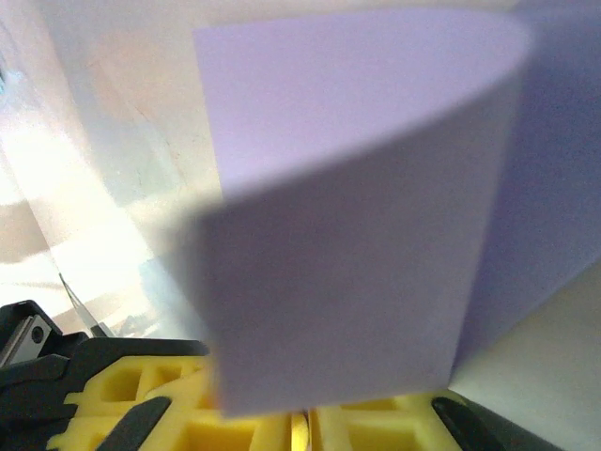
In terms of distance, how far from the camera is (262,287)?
6.1 centimetres

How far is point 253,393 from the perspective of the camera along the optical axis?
2.64 inches

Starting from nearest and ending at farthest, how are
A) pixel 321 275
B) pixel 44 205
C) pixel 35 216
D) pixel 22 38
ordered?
pixel 321 275, pixel 22 38, pixel 44 205, pixel 35 216

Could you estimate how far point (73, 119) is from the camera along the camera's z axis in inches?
7.33

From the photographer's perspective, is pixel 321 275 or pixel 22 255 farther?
pixel 22 255

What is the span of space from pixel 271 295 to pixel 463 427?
3.6cm

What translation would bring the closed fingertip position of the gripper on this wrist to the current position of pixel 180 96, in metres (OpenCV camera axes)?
(-0.032, -0.068, 0.002)

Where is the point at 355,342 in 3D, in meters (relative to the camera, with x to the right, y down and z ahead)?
(0.010, 0.021, 0.066)

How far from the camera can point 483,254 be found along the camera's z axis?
0.206 feet

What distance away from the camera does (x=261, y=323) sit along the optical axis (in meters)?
0.063

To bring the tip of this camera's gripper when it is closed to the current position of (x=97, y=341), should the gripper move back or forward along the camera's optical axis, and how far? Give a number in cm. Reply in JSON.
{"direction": "forward", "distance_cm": 2.1}

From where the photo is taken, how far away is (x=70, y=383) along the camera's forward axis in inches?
4.06

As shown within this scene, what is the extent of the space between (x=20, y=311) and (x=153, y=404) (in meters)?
0.104

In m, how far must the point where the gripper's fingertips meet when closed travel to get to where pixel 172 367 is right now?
0.045

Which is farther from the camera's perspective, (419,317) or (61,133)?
(61,133)

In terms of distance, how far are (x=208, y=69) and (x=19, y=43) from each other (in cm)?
20.2

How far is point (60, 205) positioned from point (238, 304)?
0.349 meters

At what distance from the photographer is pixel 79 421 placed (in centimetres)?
9.5

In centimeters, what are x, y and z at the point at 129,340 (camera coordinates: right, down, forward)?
(-5.4, 3.7, 11.7)

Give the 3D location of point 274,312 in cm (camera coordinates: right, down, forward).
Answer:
(-0.4, 1.5, 6.3)

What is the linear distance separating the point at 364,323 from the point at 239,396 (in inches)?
1.04

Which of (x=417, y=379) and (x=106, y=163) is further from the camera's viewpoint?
(x=106, y=163)

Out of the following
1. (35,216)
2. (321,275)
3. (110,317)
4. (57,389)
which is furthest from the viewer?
(35,216)

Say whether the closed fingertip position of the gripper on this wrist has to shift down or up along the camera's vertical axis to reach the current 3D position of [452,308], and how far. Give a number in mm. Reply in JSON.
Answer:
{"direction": "up", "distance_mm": 19}

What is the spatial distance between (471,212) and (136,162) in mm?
123

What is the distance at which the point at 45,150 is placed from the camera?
0.936ft

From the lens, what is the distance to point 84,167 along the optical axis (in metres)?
0.210
